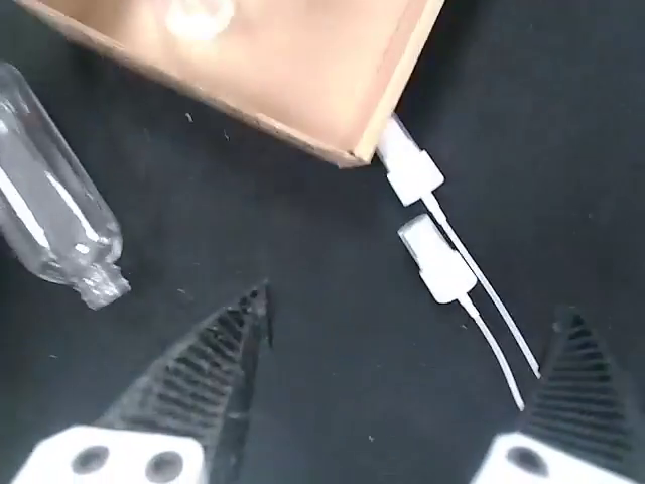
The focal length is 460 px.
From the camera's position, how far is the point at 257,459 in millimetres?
244

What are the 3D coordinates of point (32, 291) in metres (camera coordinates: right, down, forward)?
(-0.140, 0.028, 0.226)

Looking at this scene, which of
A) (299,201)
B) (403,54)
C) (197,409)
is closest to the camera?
(197,409)

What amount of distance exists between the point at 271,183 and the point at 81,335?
122mm

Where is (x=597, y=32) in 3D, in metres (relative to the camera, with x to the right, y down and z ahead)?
(0.144, -0.104, 0.235)

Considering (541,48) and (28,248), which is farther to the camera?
(541,48)

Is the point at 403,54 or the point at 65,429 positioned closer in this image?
the point at 403,54

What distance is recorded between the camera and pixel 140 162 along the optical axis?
0.225m

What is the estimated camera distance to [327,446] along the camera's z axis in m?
0.247

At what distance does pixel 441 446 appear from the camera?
0.830 ft

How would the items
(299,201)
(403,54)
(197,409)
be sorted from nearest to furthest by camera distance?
(197,409) < (403,54) < (299,201)

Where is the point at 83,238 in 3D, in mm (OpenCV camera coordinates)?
(-101, 1, 200)

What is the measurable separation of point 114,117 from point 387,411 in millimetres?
206

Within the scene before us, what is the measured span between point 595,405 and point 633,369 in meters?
0.217

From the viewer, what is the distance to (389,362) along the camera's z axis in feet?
0.805

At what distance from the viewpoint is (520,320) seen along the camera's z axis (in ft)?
0.811

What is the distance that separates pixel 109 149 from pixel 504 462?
8.40 inches

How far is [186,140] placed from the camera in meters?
0.225

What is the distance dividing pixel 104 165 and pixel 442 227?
17.2 cm

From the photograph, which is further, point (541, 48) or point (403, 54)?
point (541, 48)

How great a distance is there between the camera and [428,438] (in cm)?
25.2

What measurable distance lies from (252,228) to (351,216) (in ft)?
0.167

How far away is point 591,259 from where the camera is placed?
0.247m
